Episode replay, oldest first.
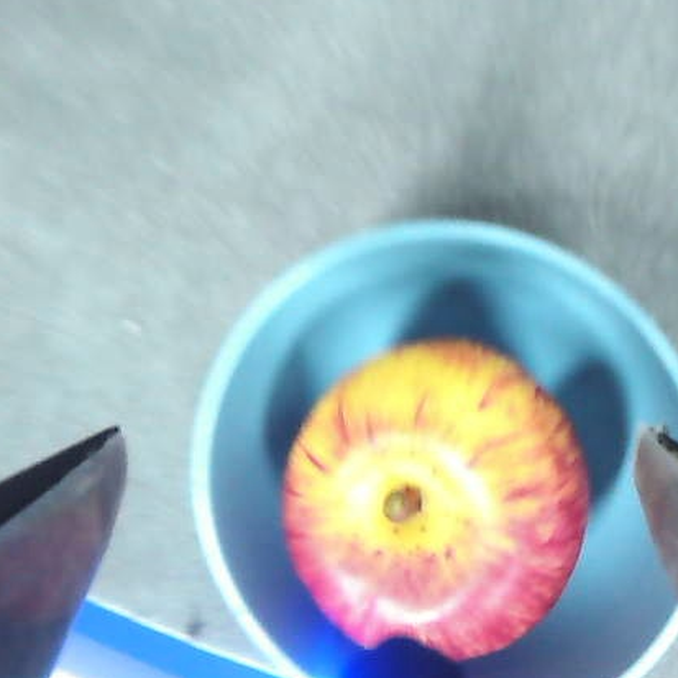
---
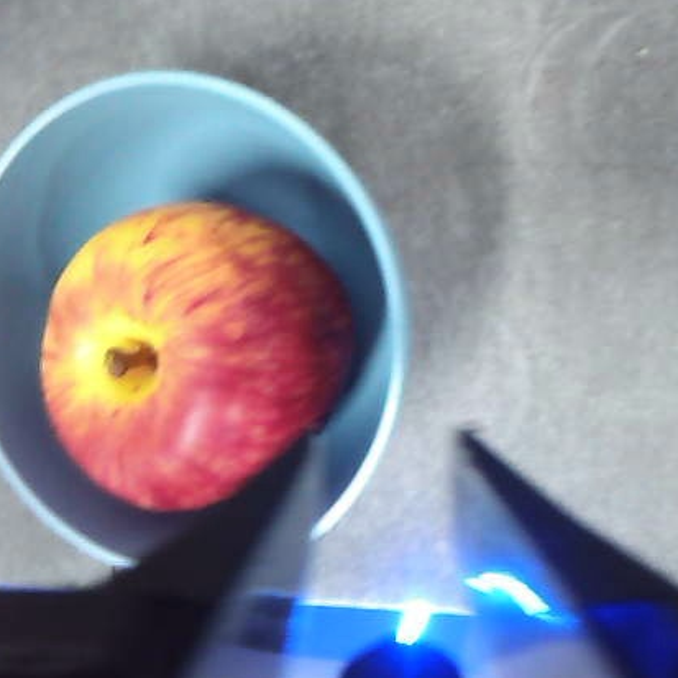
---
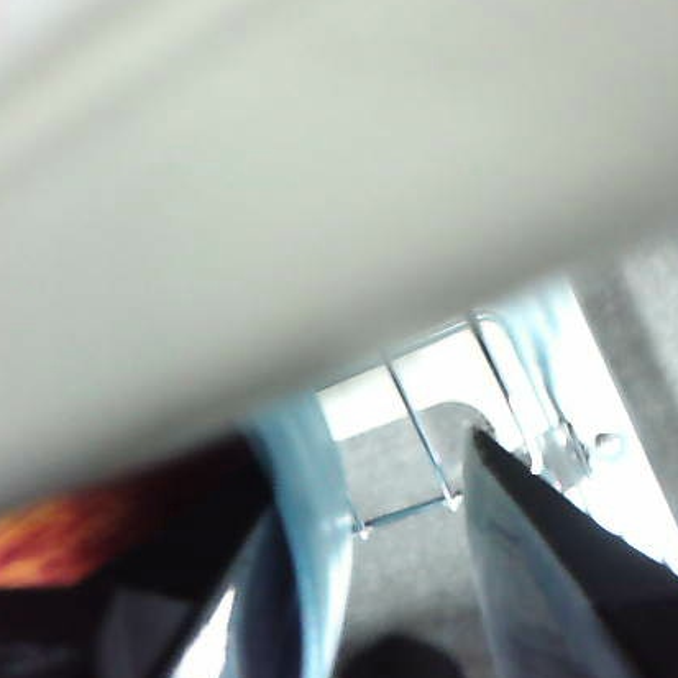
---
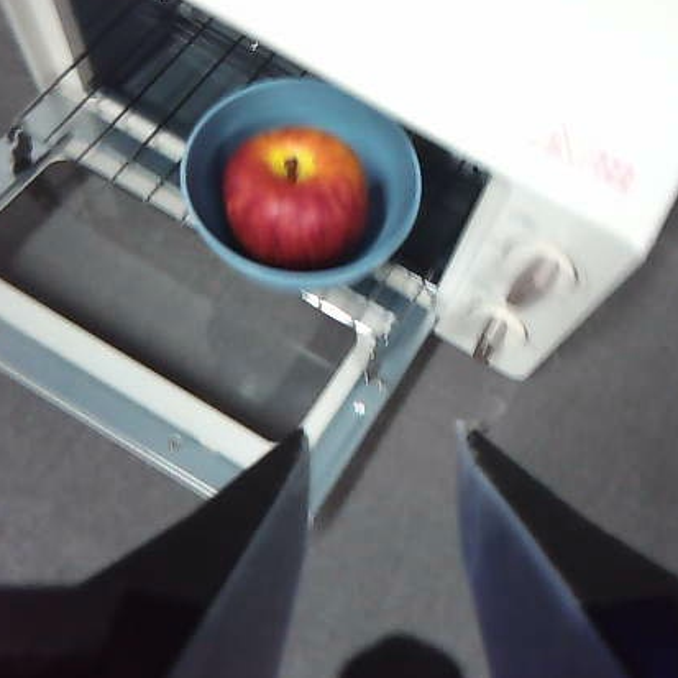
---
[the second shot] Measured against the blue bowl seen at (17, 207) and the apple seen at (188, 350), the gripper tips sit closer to the apple.
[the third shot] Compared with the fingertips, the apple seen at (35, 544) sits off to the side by 5 centimetres to the left.
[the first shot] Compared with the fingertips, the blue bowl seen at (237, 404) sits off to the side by 4 centimetres to the left.
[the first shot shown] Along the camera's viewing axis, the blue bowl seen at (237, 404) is 19 centimetres out.
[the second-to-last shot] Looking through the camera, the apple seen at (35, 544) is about 11 centimetres away.
